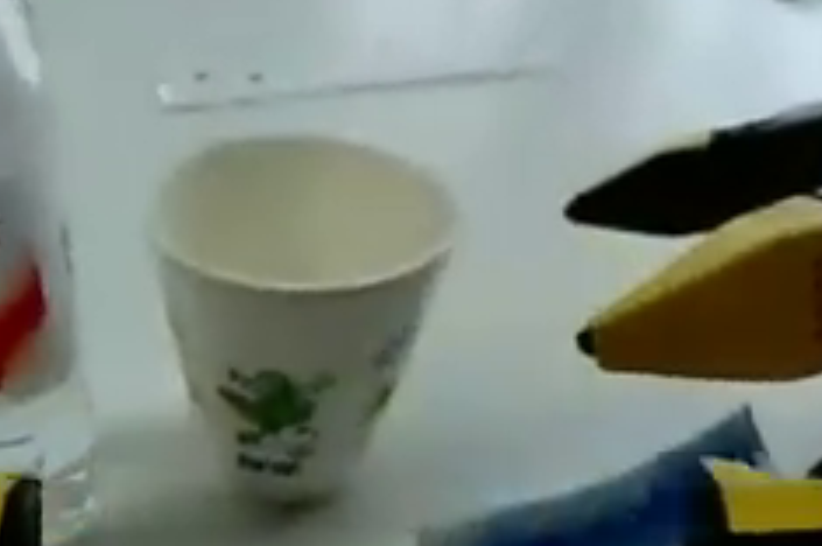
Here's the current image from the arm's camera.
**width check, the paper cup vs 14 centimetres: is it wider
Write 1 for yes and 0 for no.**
0

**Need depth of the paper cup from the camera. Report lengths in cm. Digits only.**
19.4

